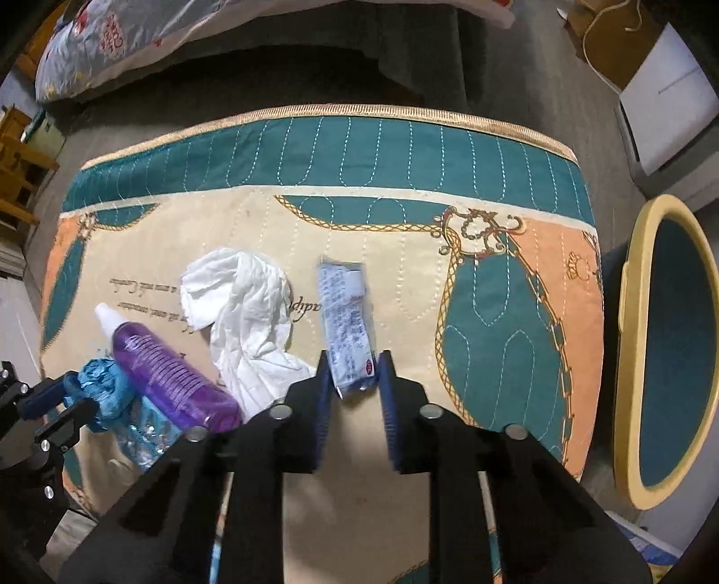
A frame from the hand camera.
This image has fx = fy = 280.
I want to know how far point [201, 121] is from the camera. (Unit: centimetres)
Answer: About 44.9 cm.
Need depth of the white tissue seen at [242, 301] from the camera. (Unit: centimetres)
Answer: About 12.2 cm.
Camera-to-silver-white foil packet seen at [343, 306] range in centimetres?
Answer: About 12.5 cm.
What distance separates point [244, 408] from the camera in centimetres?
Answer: About 12.4 cm.
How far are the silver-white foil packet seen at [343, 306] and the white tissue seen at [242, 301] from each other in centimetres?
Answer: About 4.8 cm.
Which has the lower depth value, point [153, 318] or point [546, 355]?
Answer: Point [546, 355].
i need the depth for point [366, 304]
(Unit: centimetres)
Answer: About 13.1 cm.
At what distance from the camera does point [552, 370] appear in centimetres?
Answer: About 11.7 cm.
